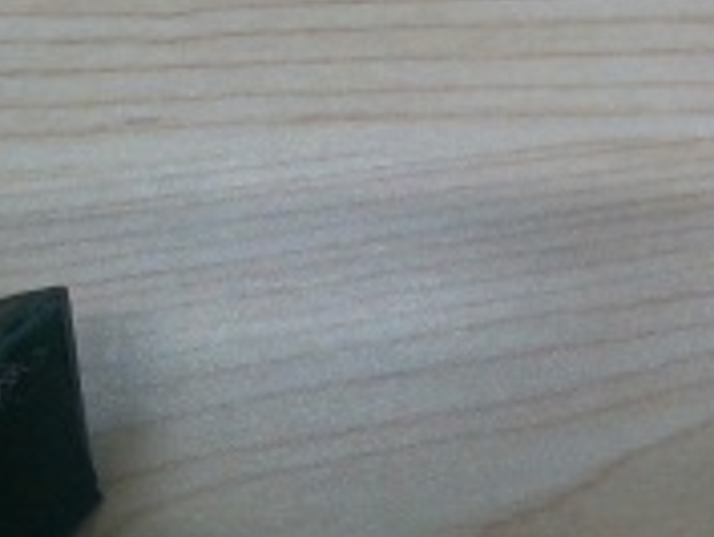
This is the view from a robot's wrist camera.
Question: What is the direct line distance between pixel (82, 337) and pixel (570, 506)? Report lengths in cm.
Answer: 5.9 centimeters

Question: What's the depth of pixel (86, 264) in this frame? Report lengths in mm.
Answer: 111 millimeters

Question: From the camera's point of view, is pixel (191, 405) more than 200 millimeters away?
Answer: no

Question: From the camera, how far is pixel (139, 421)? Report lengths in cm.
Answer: 10.1 centimeters

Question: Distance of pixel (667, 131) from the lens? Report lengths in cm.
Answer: 11.4 centimeters

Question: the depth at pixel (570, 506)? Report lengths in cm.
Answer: 9.3 centimeters

